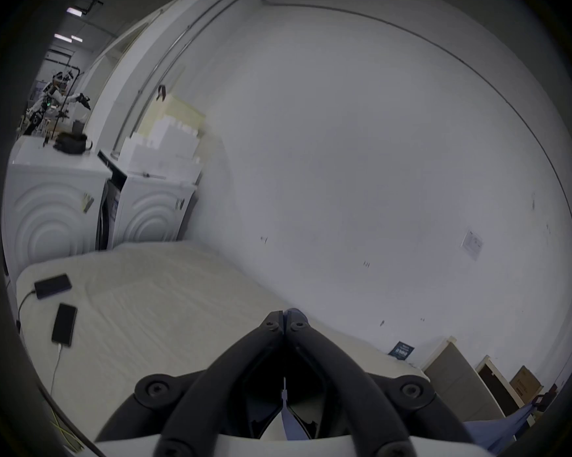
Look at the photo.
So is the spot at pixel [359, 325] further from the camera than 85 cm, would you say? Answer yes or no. Yes.
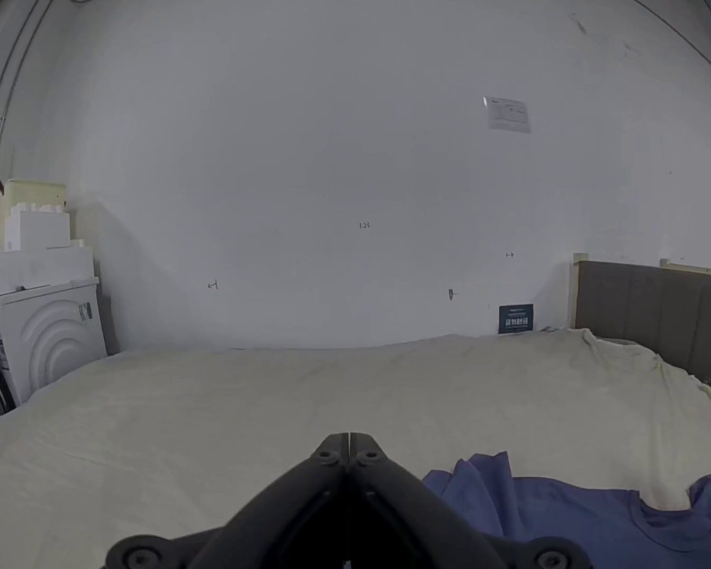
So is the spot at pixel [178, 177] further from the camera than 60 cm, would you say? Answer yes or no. Yes.
